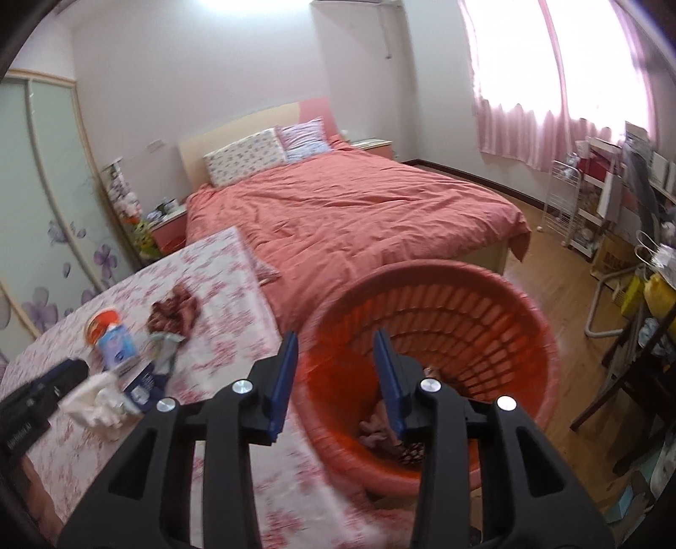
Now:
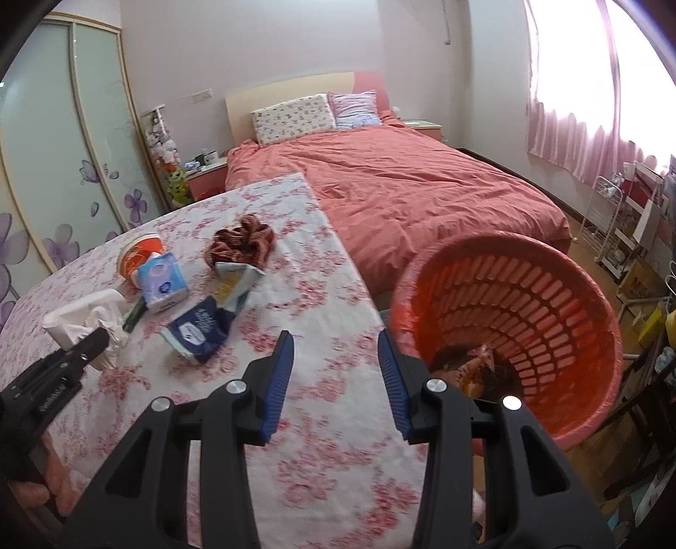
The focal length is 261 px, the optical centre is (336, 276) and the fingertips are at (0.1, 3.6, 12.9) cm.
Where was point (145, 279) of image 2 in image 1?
[104, 349]
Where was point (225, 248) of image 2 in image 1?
[160, 319]
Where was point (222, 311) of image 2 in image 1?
[155, 376]
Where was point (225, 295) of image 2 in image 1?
[156, 362]
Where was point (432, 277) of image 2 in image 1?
[343, 319]
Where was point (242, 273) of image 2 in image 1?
[162, 342]
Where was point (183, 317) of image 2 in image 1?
[132, 381]
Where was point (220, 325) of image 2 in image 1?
[157, 386]
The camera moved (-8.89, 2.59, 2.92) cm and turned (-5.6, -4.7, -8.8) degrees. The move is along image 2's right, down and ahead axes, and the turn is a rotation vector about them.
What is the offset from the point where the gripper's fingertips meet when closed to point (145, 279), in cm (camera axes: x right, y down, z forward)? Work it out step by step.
Match in image 1: (104, 349)
Lens distortion: too large to triangulate
Estimated depth ≈ 25.2 cm
Right of the camera ≈ -23.1 cm
Down from the camera ≈ 0.4 cm
Offset = (right, down, depth) − fingertips = (-23.1, 0.4, 25.2) − (0.1, 3.6, 12.9) = (-23.2, -3.2, 12.3) cm
Between the fingers? no
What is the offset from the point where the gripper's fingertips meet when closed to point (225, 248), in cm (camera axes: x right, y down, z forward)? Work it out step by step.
Match in image 1: (160, 319)
Lens distortion: too large to triangulate
Estimated depth ≈ 27.7 cm
Right of the camera ≈ -12.7 cm
Down from the camera ≈ -3.1 cm
Offset = (right, down, depth) − fingertips = (-12.7, -3.1, 27.7) − (0.1, 3.6, 12.9) = (-12.8, -6.7, 14.8) cm
Between the fingers? no
